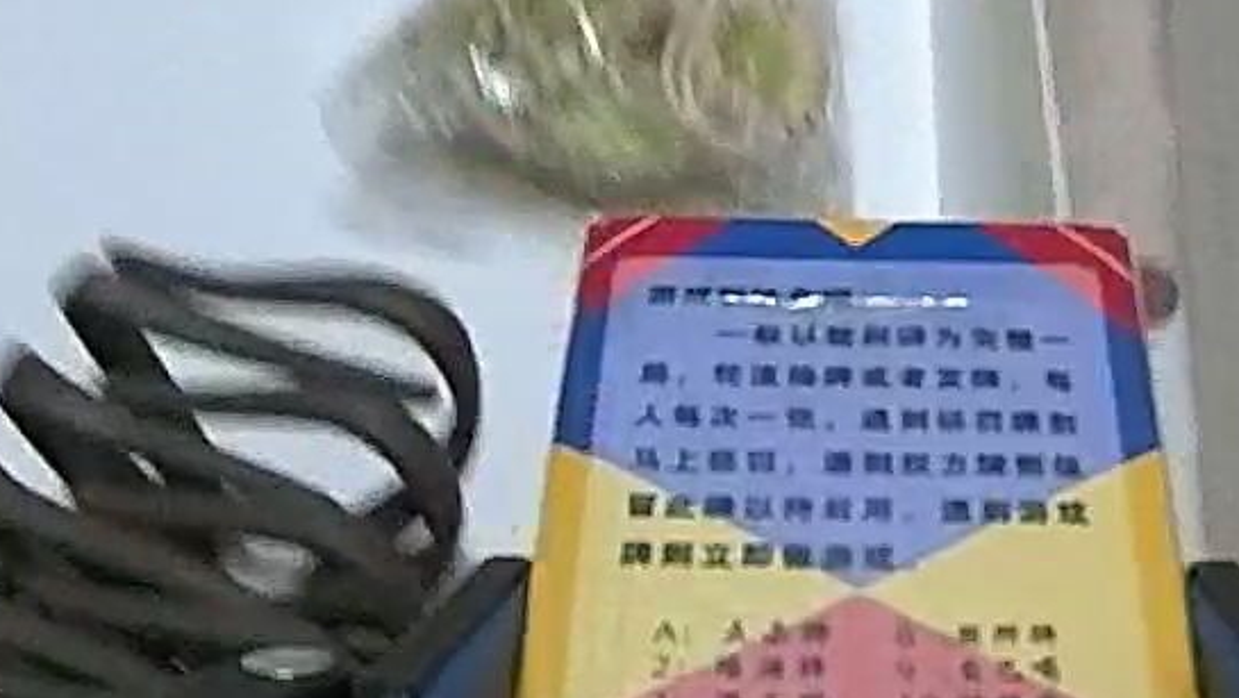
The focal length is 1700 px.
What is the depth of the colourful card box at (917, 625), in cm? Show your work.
Real size ≈ 4.9 cm
Endpoints: (529, 618), (1186, 631)
Size in pixels = sqrt((1186 - 529)^2 + (631 - 618)^2) = 657 px
Depth = focal length * real size / size in pixels = 1700 * 4.9 / 657 = 12.7 cm
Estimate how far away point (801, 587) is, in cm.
12.5
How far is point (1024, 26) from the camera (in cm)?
28.0
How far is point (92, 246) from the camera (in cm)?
25.9
